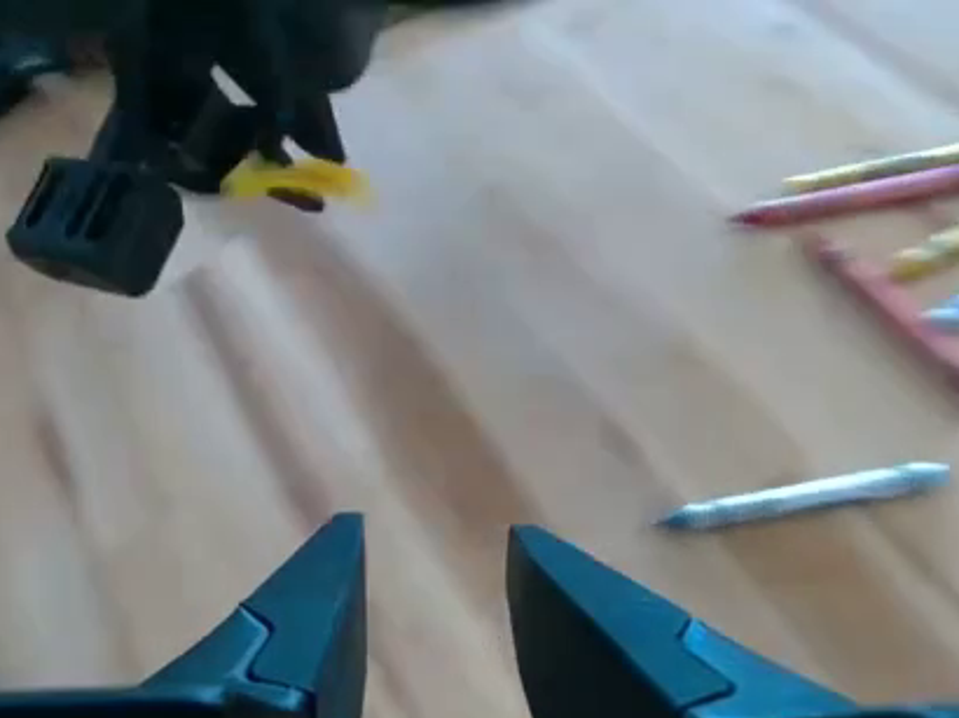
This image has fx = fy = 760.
From which side should air be blown at the red crayon near (955, 178) to move it toward the photo's middle, right or left?
=> right
If the gripper closed right now aiming at the grey crayon near (880, 482), on which side of the grey crayon near (880, 482), from the camera's view, would the gripper close, left or right?
=> left
